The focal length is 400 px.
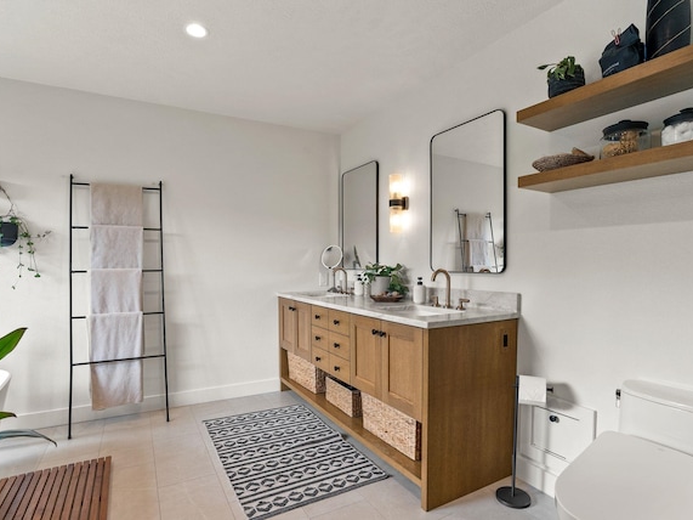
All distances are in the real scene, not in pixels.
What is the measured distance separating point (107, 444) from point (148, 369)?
72 centimetres

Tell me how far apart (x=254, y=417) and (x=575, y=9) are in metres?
3.49

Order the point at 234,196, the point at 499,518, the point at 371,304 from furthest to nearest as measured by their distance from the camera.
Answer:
the point at 234,196 → the point at 371,304 → the point at 499,518

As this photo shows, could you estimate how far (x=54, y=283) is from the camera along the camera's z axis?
320 centimetres

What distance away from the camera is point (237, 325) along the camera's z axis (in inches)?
152

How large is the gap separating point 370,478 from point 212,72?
2.93 m

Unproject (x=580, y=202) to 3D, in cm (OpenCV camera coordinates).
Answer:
(121, -30, 205)

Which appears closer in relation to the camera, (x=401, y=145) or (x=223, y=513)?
(x=223, y=513)

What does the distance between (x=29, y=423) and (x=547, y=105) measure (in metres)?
4.11

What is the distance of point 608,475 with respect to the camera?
1440mm

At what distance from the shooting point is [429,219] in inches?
122

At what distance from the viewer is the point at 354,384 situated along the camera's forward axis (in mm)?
2683

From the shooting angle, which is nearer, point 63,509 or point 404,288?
point 63,509

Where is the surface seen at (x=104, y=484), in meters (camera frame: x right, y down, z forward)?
(-1.40, 1.29, 2.33)

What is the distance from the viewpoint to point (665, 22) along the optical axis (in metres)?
1.54

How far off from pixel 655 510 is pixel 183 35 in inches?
123

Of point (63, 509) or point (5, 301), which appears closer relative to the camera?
point (63, 509)

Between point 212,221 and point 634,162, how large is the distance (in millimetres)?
3241

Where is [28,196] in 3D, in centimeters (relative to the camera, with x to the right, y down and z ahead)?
(-245, -49, 311)

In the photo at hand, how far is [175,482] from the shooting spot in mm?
2374

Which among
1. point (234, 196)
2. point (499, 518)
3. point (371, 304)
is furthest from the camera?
point (234, 196)

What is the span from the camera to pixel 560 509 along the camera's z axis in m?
1.34

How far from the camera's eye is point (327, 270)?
4303mm
